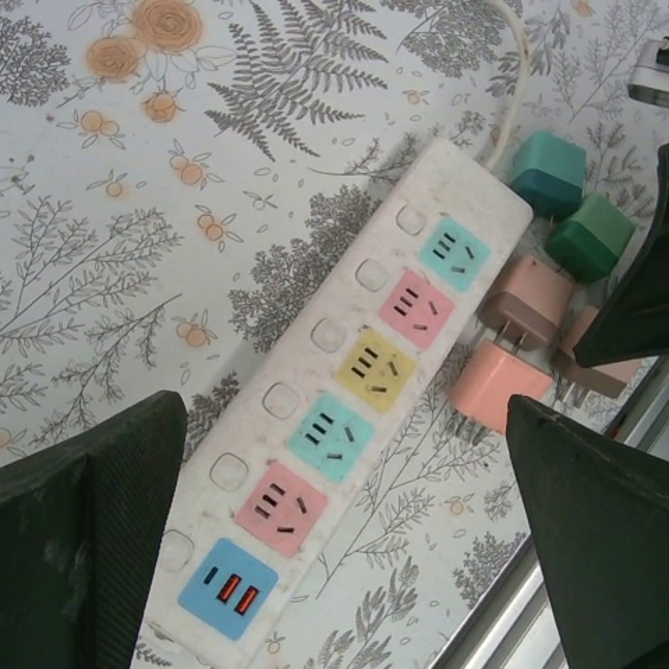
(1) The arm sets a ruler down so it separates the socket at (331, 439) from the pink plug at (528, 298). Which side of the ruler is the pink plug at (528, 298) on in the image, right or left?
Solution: right
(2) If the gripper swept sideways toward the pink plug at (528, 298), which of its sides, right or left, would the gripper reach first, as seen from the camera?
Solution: left
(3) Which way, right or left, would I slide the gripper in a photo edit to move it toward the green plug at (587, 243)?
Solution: right
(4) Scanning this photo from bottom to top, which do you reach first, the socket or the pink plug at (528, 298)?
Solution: the socket
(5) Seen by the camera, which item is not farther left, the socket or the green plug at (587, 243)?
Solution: the green plug
